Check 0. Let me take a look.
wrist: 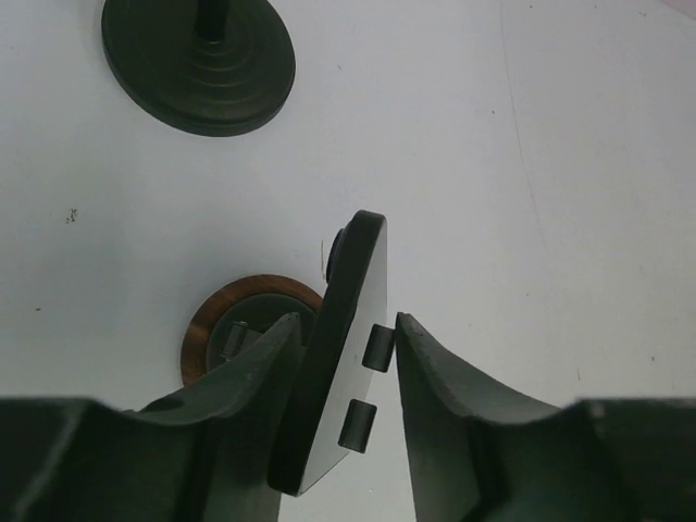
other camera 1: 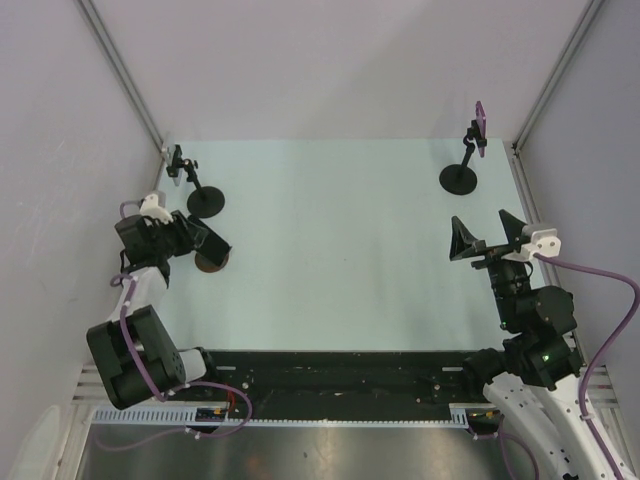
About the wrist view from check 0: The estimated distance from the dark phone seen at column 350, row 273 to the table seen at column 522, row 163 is 0.325 metres.
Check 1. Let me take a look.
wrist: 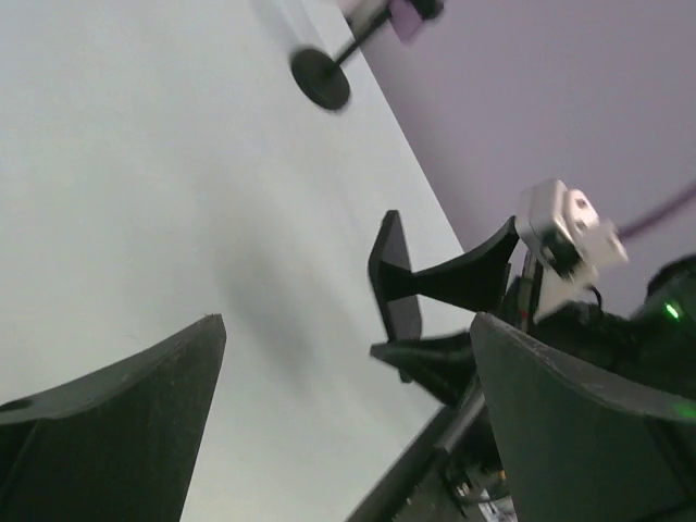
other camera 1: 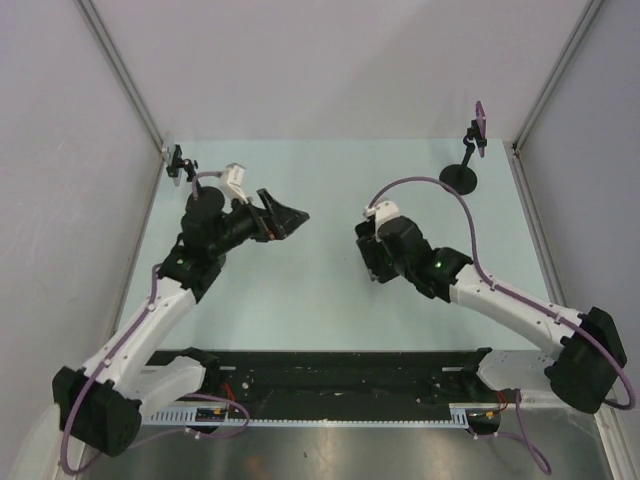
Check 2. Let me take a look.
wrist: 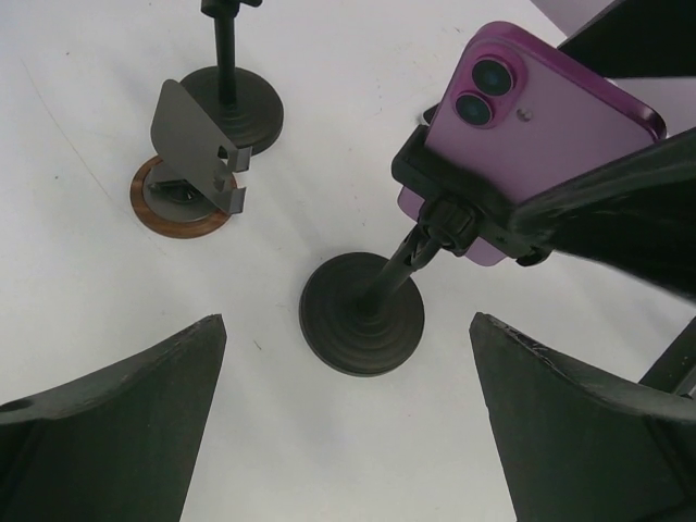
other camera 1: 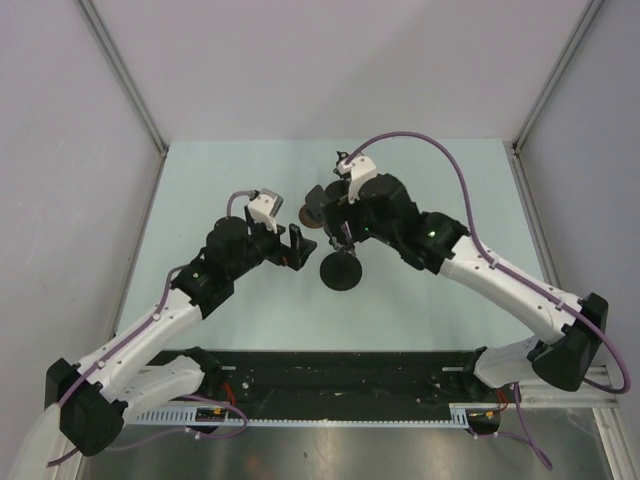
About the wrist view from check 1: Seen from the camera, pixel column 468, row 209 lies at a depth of 0.844 metres.
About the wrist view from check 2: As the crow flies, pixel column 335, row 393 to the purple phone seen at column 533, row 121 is 0.268 metres.
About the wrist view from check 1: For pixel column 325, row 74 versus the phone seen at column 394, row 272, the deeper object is pixel column 325, row 74.
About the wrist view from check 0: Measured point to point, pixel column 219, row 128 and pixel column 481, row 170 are 0.210 metres apart.
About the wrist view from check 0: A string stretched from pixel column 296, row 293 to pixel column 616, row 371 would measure 0.301 metres.
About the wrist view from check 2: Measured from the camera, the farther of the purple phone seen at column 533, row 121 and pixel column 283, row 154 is pixel column 283, row 154.
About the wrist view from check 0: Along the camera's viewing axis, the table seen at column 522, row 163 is 0.374 metres out.
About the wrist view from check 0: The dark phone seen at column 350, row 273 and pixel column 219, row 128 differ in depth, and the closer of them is the dark phone seen at column 350, row 273.
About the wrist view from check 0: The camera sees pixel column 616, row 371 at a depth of 0.372 metres.
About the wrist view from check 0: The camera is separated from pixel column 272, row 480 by 0.090 metres.
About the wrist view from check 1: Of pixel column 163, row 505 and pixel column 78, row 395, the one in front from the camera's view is pixel column 78, row 395.
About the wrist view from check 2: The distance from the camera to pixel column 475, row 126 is 0.165 metres.
